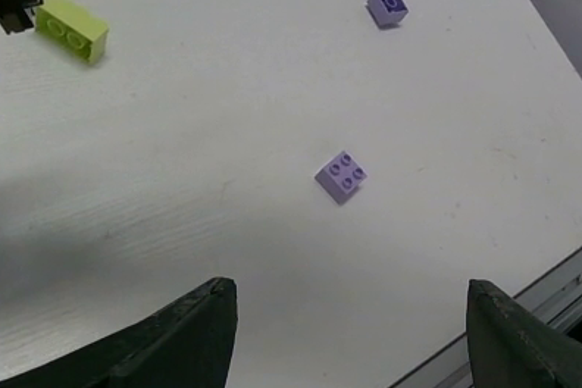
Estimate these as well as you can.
Considering only the lavender lego at (385,6) and the yellow-green lego at (81,33), is the lavender lego at (385,6) in the background or the foreground?
the background

Drawing a vertical divider line midway between the lavender lego at (385,6) and the yellow-green lego at (81,33), which side of it is the lavender lego at (385,6) on, left or right?
right

Would the yellow-green lego at (81,33) get closer to the centre if the camera's view shifted left?
yes

Is the lavender lego at (385,6) less or more of a hazard to an arm working on the left side of the view than to one on the right?
less

